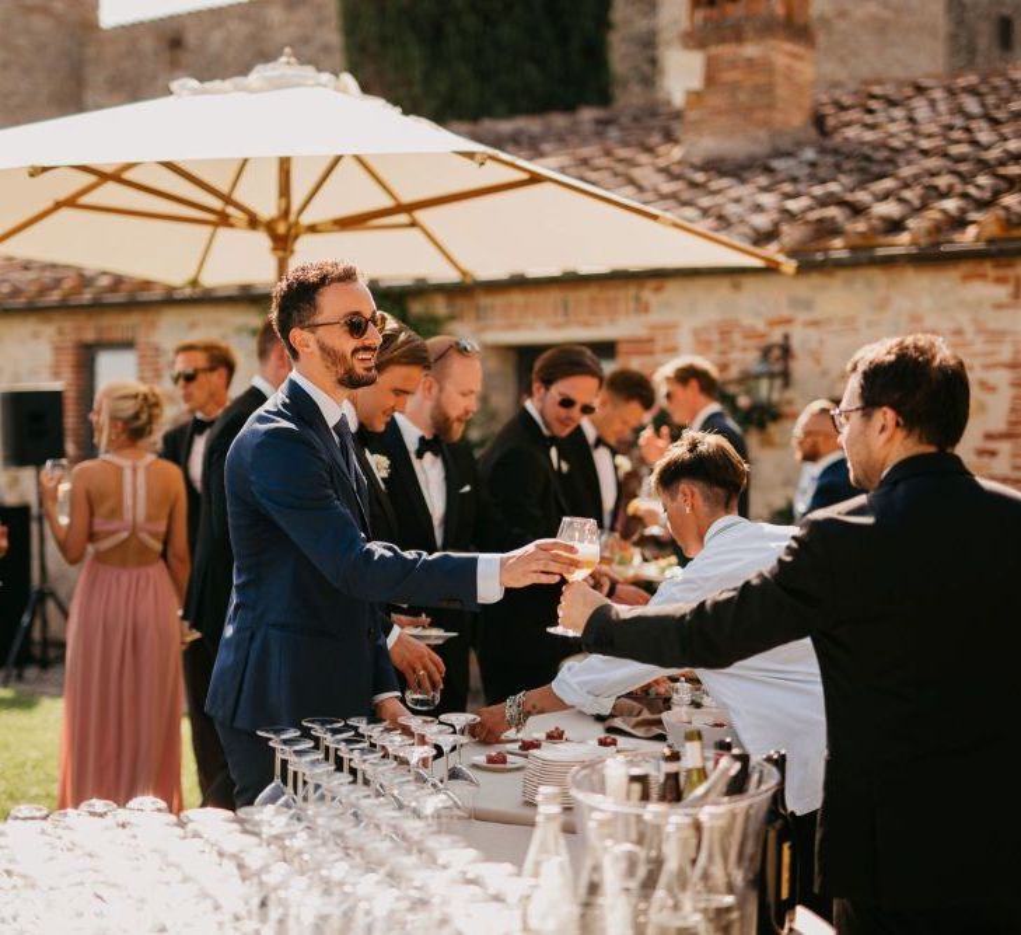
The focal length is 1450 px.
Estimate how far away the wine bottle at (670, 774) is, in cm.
231.2
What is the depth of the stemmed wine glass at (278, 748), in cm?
276.7
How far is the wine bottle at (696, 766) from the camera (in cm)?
239.6
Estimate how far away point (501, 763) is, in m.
3.508
